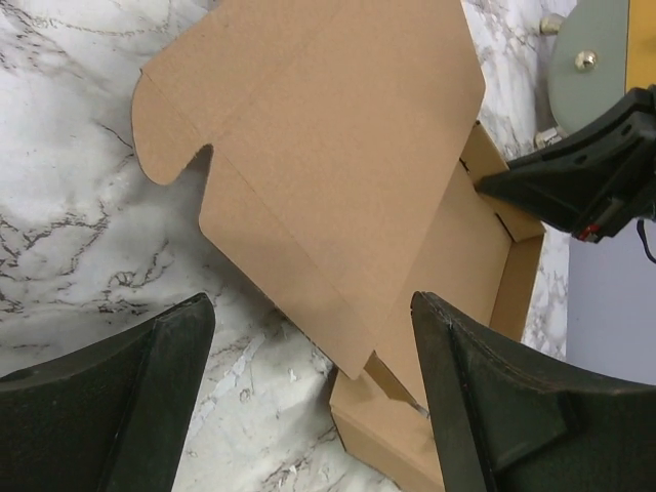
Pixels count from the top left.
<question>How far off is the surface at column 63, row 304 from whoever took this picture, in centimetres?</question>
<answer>13.3</answer>
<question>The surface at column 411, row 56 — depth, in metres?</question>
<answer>0.225</answer>
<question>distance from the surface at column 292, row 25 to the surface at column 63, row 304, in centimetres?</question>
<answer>13.0</answer>
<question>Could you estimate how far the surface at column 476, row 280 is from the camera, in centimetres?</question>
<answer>32.8</answer>
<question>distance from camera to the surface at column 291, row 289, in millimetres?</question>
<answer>159</answer>
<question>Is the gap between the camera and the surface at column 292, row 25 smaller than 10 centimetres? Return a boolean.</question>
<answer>false</answer>
